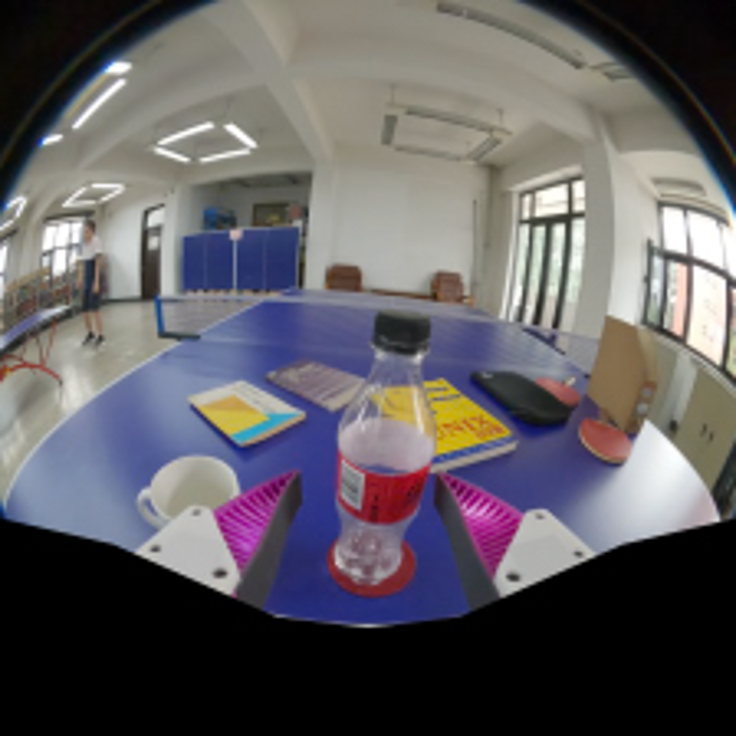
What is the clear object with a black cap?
A plastic bottle

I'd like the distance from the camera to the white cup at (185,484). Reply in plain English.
The white cup at (185,484) sits about 0.226 meters away.

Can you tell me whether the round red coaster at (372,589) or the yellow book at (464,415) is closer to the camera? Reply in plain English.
Should be the round red coaster.

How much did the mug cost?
I can't tell the mug's price from the photo.

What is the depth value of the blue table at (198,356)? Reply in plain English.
It's about 0.704 meters away.

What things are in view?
In view are a bottle on a red coaster, a white mug, books, a black case, table tennis paddles, a cardboard-coloured box, blue table tennis tables, chairs and a person.

